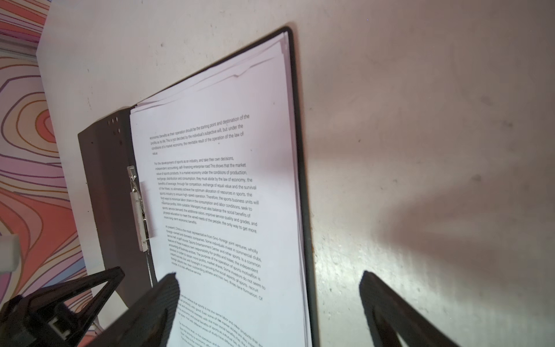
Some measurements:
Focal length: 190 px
(1) Quick sanity check: is the metal spine clip closer than 0.1 m to the end effector tips?
Solution: no
